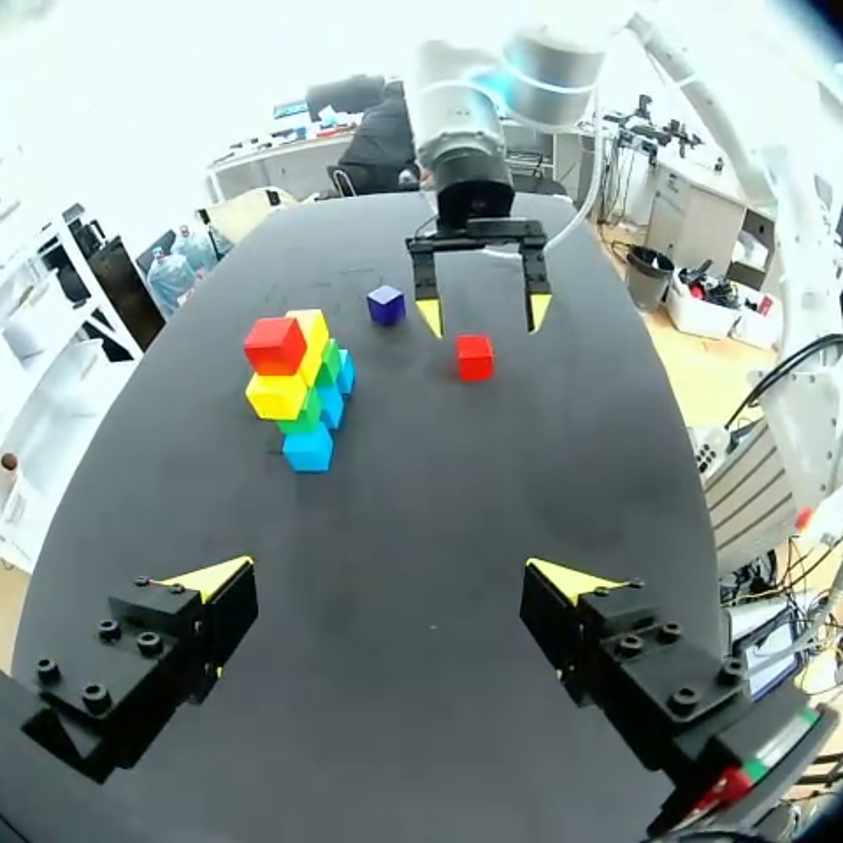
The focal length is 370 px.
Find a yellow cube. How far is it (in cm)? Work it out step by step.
Location: (278, 396)
Edges: (248, 397), (304, 397)
Apparent size = 304 - 248 = 56 px
Physical size ≈ 4.0 cm
Distance = focal length * physical size / apparent size = 370 * 4.0 / 56 = 26.4 cm
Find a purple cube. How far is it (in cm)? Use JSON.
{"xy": [389, 302], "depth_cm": 38.8}
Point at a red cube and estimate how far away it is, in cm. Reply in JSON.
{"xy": [274, 343], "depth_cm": 22.7}
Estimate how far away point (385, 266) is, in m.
0.494
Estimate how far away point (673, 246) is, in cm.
131.8
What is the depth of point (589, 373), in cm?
32.8
